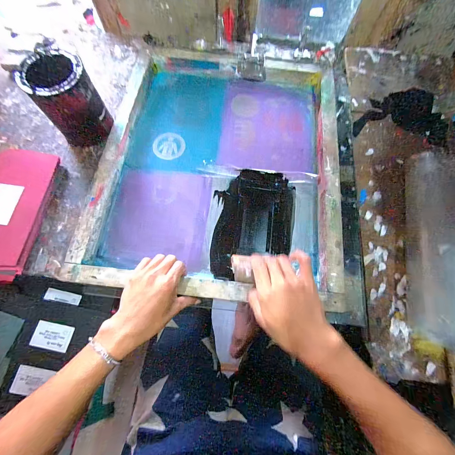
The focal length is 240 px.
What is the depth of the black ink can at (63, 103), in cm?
47.1
